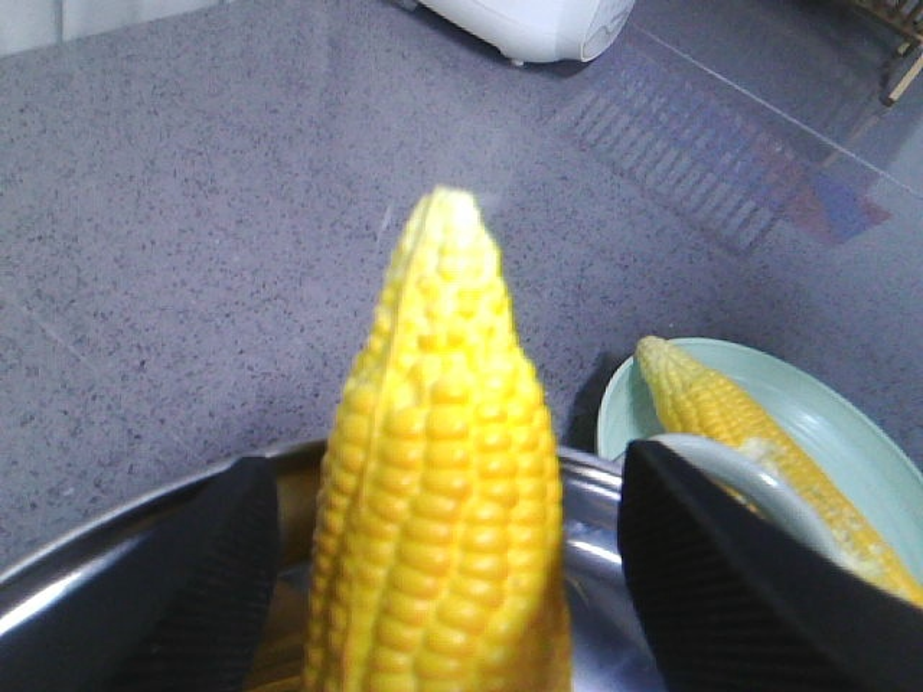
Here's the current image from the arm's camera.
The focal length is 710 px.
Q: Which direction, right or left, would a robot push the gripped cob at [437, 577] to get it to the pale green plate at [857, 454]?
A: right
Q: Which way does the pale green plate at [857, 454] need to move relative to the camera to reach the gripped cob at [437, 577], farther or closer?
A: closer
